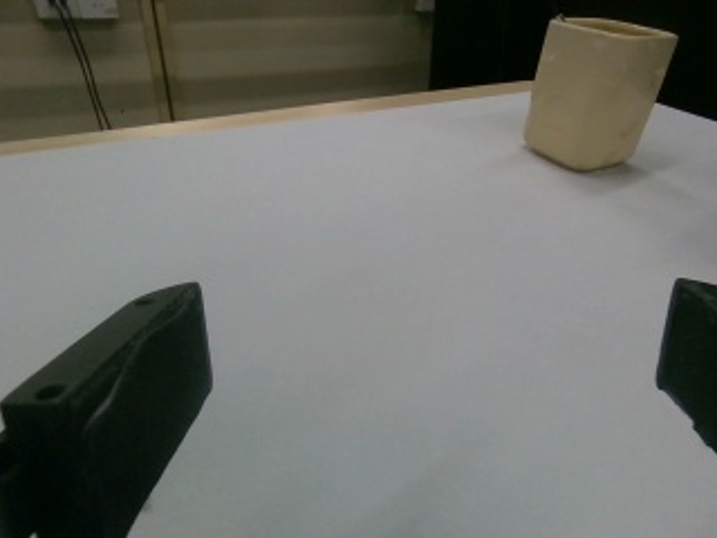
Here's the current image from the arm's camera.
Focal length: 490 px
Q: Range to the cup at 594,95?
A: Around 36.6cm.
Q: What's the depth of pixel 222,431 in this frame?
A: Around 18.3cm.
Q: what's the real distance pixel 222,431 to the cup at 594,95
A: Around 35.5cm.
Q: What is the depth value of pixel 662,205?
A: Around 36.4cm.
